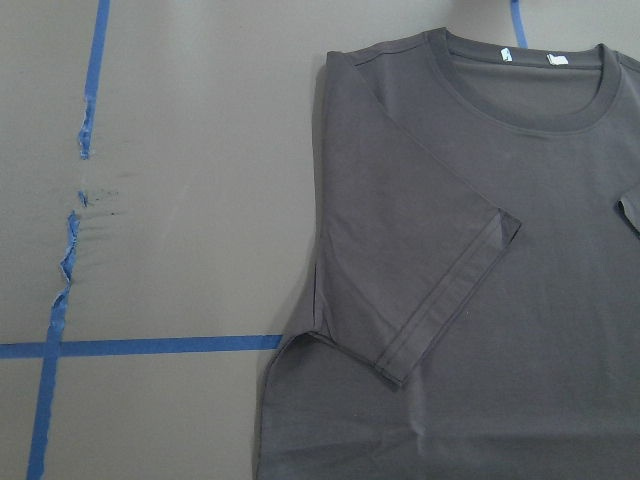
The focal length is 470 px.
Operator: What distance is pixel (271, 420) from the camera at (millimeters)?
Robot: That's 307mm.
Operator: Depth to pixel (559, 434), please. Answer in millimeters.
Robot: It's 328mm away.
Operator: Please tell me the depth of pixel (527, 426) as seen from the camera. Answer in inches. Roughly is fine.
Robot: That's 13in.
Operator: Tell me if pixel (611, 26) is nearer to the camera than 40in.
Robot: yes
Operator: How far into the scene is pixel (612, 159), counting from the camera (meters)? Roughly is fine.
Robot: I'd say 0.43m.
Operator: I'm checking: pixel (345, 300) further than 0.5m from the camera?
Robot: no
